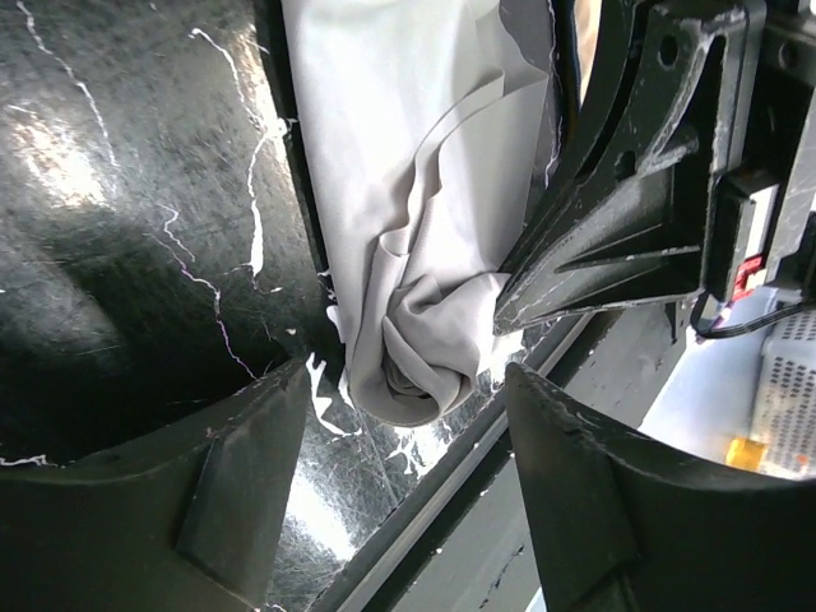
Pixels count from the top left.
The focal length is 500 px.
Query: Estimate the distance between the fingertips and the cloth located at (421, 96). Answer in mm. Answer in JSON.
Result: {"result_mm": 91}
